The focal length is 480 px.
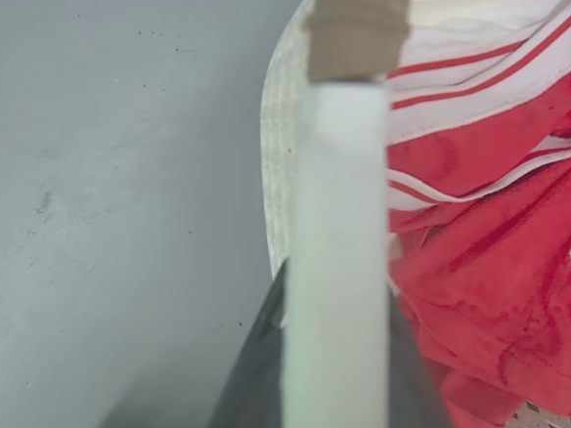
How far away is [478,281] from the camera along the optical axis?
8.28 inches

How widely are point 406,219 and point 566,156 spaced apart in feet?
0.254

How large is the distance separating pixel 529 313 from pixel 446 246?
4.9cm

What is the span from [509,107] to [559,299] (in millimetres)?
90

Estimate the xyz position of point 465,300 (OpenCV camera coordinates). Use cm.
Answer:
(8.3, 4.0, 21.3)

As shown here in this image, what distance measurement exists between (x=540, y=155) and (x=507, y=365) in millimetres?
96

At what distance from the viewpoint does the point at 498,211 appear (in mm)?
211

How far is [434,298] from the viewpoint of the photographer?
0.215 meters

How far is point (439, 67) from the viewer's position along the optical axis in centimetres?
21.7

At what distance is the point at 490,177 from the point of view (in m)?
0.204

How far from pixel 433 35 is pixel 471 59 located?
0.021 meters

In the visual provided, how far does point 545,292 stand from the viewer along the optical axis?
0.206m

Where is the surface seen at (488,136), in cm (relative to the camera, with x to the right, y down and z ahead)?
(8.8, -3.4, 20.2)

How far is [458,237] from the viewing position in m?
0.214

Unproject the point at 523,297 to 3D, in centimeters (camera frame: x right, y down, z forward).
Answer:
(10.9, 3.8, 20.8)

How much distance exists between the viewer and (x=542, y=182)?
0.209 metres

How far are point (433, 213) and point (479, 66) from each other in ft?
0.235

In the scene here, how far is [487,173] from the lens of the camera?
0.203m
